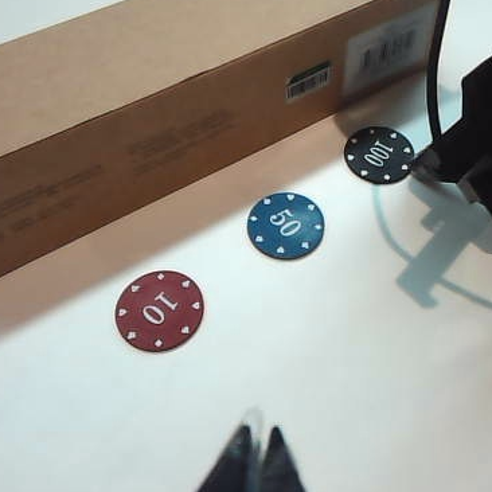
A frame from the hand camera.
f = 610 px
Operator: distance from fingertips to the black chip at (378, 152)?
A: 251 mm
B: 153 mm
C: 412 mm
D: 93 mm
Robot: A
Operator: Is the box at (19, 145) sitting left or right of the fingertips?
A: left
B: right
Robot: A
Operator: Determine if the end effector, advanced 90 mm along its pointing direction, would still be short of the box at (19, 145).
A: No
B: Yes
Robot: B
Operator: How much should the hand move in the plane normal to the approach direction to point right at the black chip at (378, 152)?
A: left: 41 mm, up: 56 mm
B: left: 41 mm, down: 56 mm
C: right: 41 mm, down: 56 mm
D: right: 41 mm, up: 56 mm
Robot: C
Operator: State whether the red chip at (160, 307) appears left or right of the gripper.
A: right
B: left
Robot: B
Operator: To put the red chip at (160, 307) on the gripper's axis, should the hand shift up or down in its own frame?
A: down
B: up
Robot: A
